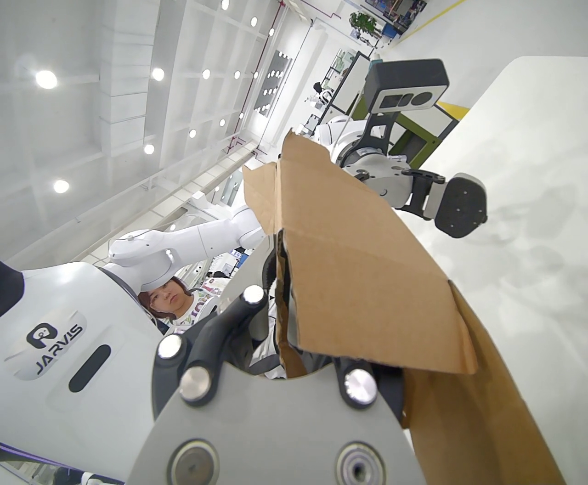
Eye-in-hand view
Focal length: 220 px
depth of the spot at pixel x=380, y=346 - 6 centimeters
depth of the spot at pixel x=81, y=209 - 362 centimeters
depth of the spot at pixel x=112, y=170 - 384 centimeters
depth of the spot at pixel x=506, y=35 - 121 centimeters
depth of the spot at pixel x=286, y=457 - 4 centimeters
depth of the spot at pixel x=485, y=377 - 6 centimeters
